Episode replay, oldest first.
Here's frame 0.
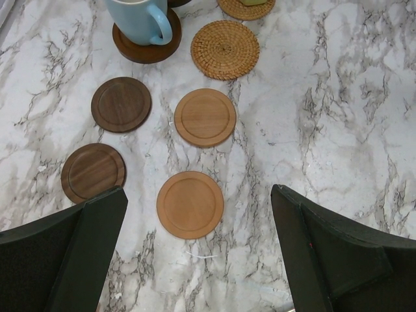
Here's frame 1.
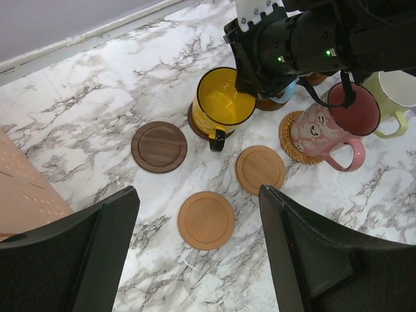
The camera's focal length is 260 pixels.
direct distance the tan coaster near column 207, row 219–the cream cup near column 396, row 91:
14.0 inches.
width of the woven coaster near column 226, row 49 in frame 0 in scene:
4.2 inches.
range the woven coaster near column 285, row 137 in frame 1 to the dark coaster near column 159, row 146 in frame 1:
9.0 inches.
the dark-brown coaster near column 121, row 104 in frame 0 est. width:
3.6 inches.
